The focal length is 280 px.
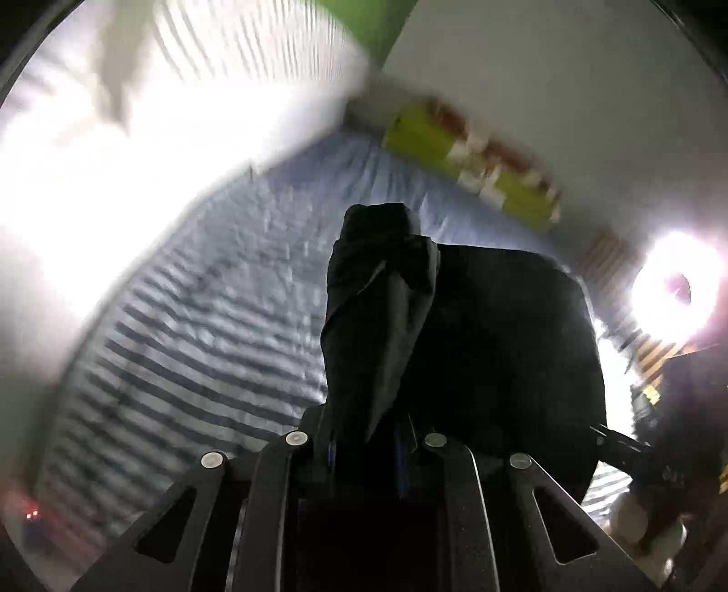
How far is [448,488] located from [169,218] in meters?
0.441

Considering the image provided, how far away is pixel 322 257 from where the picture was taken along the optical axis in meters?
0.466

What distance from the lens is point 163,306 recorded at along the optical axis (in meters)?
0.294

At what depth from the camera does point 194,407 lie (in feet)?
0.805

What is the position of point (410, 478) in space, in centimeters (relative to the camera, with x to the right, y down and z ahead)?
(1.2, 4.3, 6.1)

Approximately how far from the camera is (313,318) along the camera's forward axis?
381mm

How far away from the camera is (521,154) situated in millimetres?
1095

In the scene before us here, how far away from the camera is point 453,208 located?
34.85 inches

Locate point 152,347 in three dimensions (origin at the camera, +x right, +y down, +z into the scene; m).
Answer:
(-0.254, 0.046, 0.260)

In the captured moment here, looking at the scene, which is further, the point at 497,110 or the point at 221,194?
the point at 497,110

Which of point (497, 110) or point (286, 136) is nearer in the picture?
point (286, 136)

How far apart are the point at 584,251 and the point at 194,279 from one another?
1633mm

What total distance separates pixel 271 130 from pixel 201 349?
48.9cm

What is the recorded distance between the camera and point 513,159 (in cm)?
102.2

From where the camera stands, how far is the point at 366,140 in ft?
3.587

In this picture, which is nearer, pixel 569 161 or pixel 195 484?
pixel 195 484

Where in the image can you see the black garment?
[478,346]
